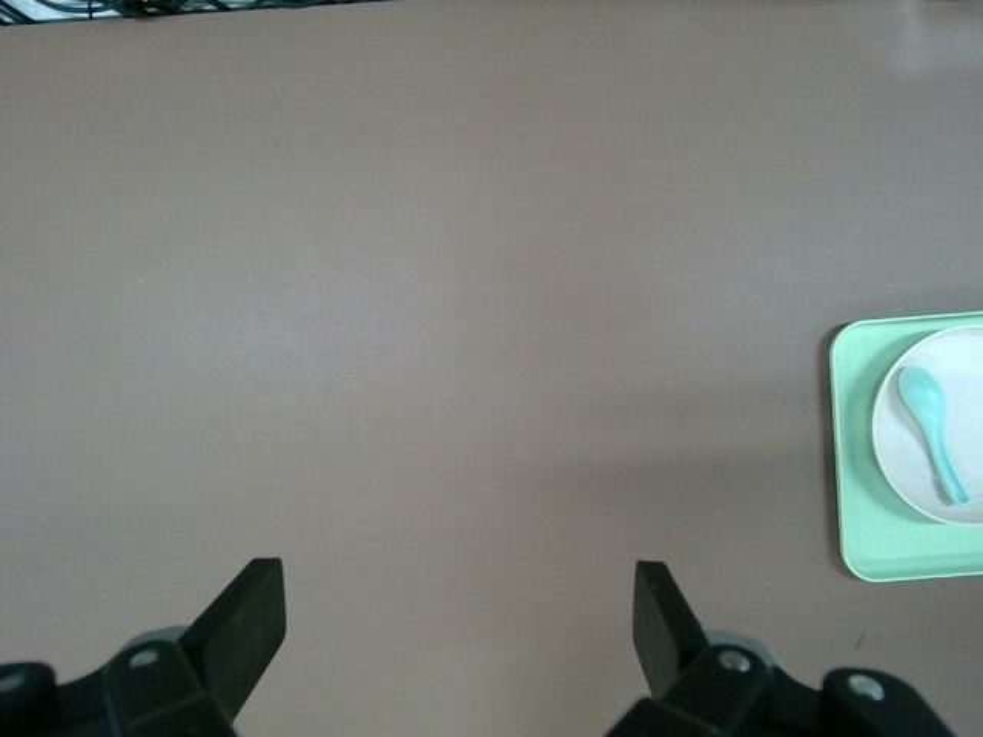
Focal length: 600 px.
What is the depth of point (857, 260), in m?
0.599
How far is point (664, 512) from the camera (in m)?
0.601
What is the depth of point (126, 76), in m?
0.593
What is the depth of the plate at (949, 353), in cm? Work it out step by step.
True size ≈ 17.8 cm
Edges: (927, 337), (927, 515)
Apparent size = 515 - 337 = 178 px
Depth = focal length · true size / apparent size = 600 · 17.8 / 178 = 60.0 cm
